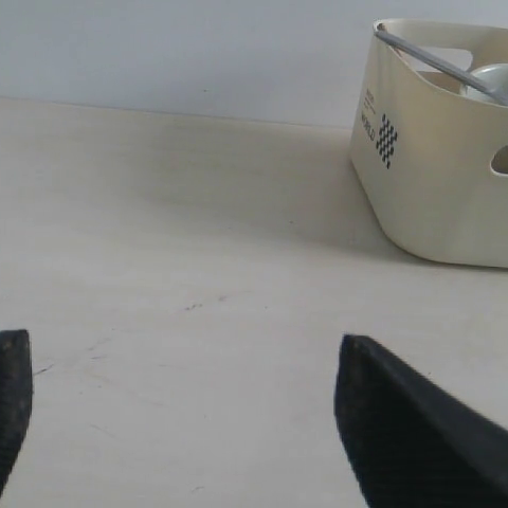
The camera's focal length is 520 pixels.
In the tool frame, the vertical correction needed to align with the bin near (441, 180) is 0.031 m down.
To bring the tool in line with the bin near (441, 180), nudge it right.
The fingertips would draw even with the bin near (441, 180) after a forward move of 0.279 m.
